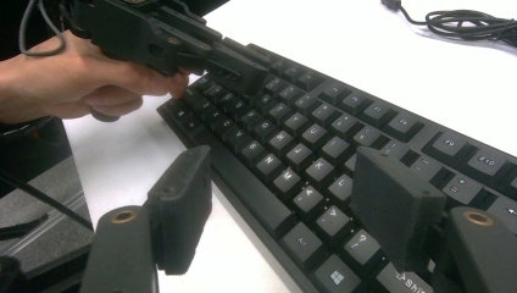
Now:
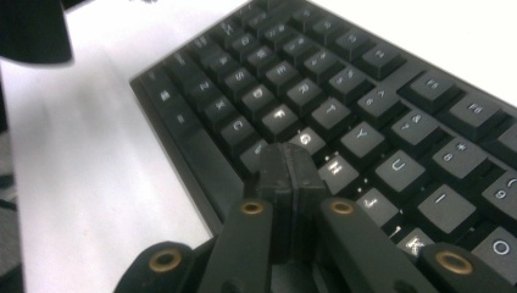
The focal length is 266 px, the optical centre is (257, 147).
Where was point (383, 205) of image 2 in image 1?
[304, 150]
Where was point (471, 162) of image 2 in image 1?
[350, 124]
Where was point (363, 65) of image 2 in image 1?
[300, 84]
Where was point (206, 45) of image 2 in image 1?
[206, 82]
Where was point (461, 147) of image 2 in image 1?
[346, 118]
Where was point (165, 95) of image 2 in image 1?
[181, 113]
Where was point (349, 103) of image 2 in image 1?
[291, 105]
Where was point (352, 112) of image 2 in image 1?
[293, 109]
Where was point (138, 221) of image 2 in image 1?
hidden
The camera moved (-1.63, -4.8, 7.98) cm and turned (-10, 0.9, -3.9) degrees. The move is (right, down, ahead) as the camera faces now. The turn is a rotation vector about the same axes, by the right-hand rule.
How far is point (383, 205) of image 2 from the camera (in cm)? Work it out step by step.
In image 1: (304, 150)
Lens distortion: small
With the camera's turn undone = (304, 150) rotated by (10, -0.9, 3.9) degrees = (302, 106)
Disparity in y = 106 - 205 = -99 px
Pixels from centre = 106 - 147 = -41 px
Depth = (focal length * move down - pixels from centre * move ahead) / disparity = (266 * (-4.8) - (-41) * 7.98) / (-99) = (-1276.8 - (-327.18)) / (-99) = -949.62 / (-99) = 9.6 cm
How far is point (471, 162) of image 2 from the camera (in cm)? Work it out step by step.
In image 1: (350, 124)
Lens distortion: small
With the camera's turn undone = (350, 124) rotated by (10, -0.9, 3.9) degrees = (351, 83)
Disparity in x = 351 - 471 = -120 px
Pixels from centre = 351 - 257 = 94 px
Depth = (focal length * move right - pixels from centre * move ahead) / disparity = (266 * (-1.63) - 94 * 7.98) / (-120) = (-433.58 - 750.12) / (-120) = -1183.7 / (-120) = 9.9 cm
